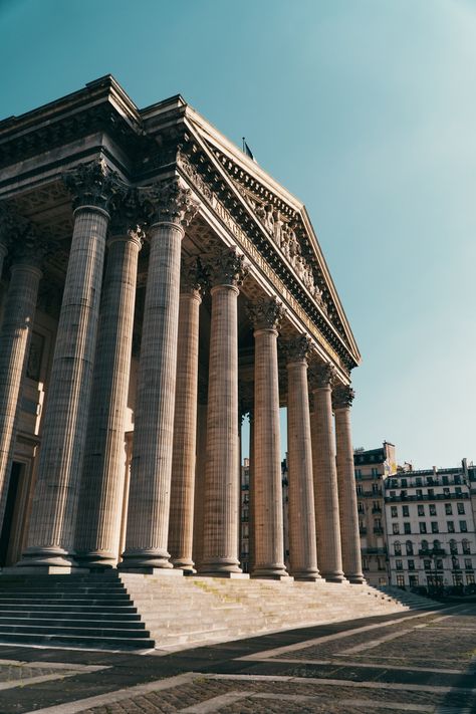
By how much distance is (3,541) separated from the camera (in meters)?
28.5

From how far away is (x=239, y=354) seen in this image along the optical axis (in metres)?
44.8

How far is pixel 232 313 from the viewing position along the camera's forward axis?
94.5 ft

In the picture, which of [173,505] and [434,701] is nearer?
[434,701]

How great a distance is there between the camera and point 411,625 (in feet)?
78.2

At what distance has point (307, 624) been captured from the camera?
23203 mm

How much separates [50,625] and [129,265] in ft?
48.6

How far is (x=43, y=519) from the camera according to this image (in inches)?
743

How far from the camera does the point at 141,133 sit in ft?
82.8

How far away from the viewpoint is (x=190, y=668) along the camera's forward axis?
10031mm

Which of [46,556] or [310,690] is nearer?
[310,690]

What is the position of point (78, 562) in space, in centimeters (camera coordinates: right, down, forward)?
(-568, 734, 1966)

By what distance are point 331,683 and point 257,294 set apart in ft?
88.8

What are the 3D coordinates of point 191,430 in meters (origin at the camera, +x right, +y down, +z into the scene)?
(-2.20, 3.45, 25.92)

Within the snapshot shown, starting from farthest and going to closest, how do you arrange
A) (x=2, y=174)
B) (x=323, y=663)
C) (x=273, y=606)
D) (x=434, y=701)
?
(x=2, y=174) → (x=273, y=606) → (x=323, y=663) → (x=434, y=701)

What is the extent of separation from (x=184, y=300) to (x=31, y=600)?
16.5m

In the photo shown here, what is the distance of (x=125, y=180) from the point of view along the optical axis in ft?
82.5

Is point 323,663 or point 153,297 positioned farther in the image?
point 153,297

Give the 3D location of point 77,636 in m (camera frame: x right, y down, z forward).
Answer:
(-4.03, 7.02, 13.85)

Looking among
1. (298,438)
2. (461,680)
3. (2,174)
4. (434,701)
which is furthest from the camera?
(298,438)

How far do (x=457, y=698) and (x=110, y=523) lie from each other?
50.3 feet

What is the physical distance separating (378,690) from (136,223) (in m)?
21.5

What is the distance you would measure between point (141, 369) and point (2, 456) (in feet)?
23.4
